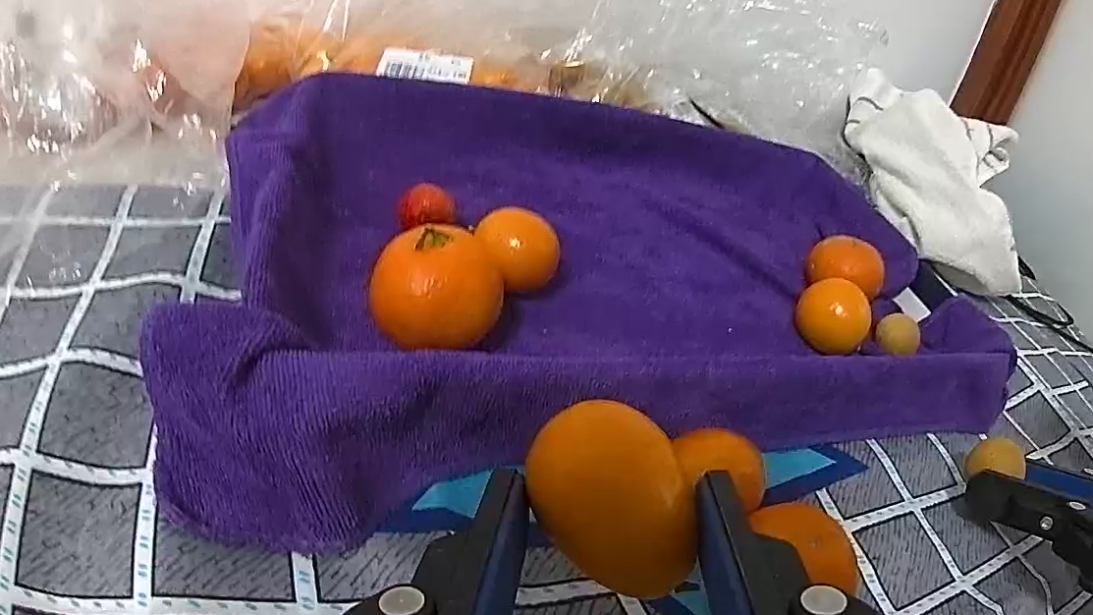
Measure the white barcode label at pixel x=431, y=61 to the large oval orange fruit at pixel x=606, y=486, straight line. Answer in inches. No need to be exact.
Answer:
12 inches
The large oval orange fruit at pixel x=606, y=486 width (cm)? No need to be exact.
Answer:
3 centimeters
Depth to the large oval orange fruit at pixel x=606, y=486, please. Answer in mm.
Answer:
107 millimeters
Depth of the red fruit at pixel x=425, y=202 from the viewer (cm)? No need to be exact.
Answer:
22 centimeters
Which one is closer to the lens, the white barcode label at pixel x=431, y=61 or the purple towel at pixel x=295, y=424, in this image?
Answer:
the purple towel
